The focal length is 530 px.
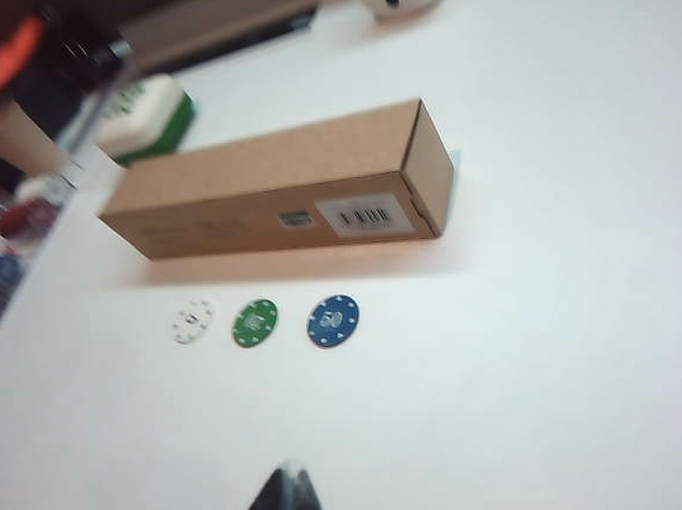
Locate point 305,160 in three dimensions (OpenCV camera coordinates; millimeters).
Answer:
(-24, -65, 368)

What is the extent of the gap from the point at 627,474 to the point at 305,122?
0.41 meters

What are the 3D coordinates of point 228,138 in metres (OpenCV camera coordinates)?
(-0.123, -0.127, 0.585)

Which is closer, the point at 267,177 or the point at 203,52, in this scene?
the point at 267,177

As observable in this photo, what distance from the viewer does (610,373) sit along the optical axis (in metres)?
0.26

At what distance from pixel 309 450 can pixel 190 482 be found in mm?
86

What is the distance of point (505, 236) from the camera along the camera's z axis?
0.33m

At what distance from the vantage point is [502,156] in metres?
0.37

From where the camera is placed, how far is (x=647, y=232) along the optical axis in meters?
0.29

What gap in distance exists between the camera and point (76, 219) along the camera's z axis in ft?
2.10

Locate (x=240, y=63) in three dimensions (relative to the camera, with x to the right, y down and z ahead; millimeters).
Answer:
(-130, -246, 691)

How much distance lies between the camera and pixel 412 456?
277 mm

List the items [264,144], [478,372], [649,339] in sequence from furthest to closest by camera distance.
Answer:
[264,144] > [478,372] > [649,339]

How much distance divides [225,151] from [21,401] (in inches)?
11.42

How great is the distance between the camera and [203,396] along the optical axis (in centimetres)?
37.2

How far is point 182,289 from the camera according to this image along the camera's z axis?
0.46 m

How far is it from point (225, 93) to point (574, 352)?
1.729 ft

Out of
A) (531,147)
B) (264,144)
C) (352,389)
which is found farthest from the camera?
(264,144)

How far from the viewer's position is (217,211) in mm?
407

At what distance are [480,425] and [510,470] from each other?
0.03 m

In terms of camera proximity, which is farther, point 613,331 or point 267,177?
point 267,177

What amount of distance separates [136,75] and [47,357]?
0.52 m

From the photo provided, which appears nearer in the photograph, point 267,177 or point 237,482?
point 237,482
